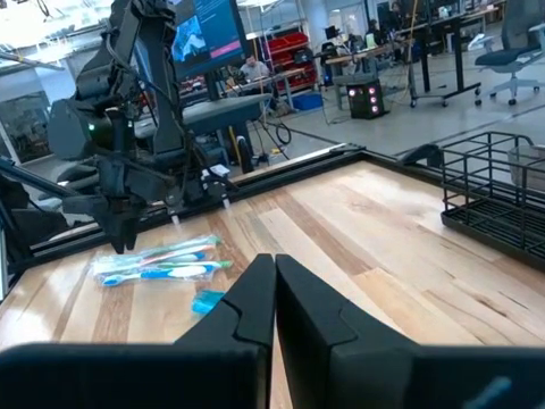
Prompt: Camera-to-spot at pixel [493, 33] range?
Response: Approximately 459.7 cm.

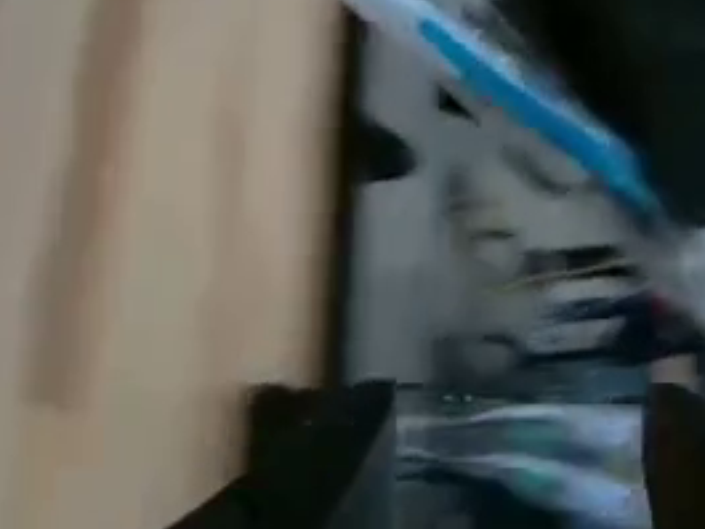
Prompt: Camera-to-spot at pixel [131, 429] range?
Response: Approximately 38.0 cm.

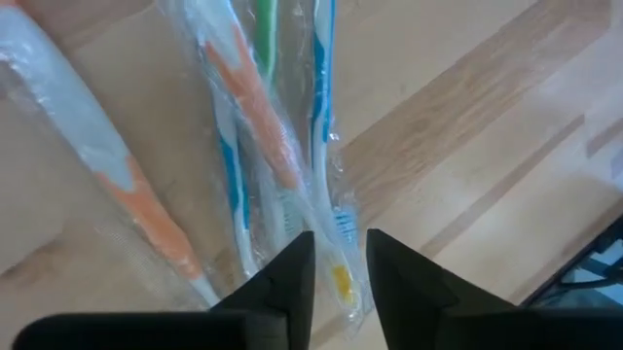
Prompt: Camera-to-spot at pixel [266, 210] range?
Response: Approximately 13.6 cm.

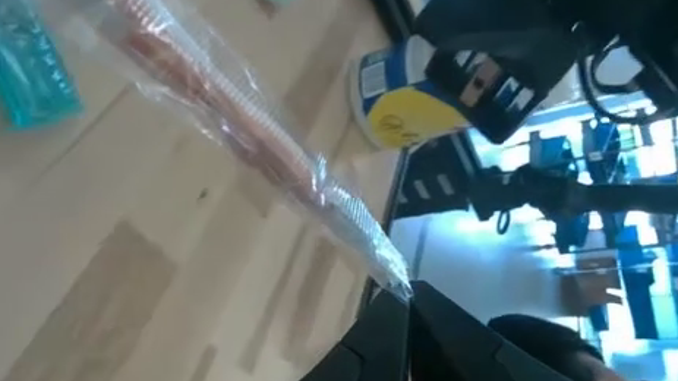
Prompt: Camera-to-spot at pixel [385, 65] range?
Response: Approximately 48.2 cm.

